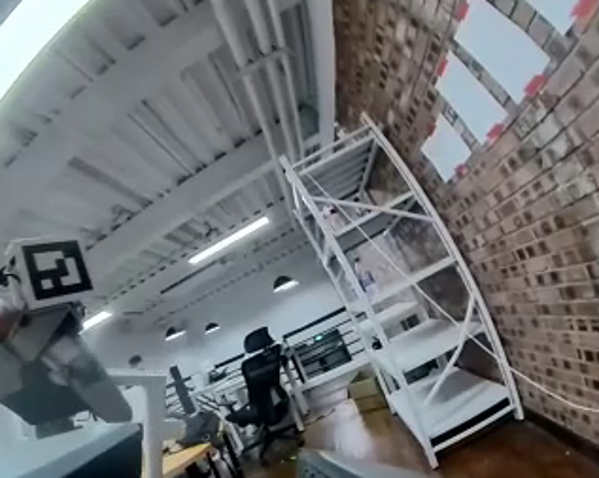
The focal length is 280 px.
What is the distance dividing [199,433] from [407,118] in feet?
6.105

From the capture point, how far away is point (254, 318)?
445.4 cm

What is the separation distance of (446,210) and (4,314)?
175.3 centimetres

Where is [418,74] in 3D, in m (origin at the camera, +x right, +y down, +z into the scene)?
(0.529, -0.698, 1.192)

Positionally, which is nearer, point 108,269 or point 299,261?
point 108,269

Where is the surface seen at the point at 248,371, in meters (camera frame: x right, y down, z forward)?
(-0.390, 1.103, 2.199)

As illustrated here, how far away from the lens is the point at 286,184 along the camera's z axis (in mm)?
3507

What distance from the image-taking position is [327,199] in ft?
5.467

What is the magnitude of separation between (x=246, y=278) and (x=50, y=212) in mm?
3040

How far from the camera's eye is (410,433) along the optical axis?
69.13 inches

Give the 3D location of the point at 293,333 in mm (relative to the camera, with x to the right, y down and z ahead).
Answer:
(-48, 1425, 4242)

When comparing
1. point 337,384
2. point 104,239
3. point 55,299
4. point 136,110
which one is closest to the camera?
point 55,299

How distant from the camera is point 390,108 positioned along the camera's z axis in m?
1.566

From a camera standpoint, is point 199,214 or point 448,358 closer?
point 448,358

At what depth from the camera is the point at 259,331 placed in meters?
2.421

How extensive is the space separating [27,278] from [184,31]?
186.3cm

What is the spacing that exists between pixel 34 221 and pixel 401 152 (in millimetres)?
3048

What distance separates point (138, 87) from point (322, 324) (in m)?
3.918

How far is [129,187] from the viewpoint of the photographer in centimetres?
253.0

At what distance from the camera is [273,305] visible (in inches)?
174.64

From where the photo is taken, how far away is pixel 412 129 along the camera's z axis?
1.485m

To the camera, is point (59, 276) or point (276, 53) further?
point (276, 53)

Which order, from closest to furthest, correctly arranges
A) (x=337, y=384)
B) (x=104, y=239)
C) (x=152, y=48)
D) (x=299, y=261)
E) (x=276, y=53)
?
(x=152, y=48) < (x=276, y=53) < (x=104, y=239) < (x=337, y=384) < (x=299, y=261)
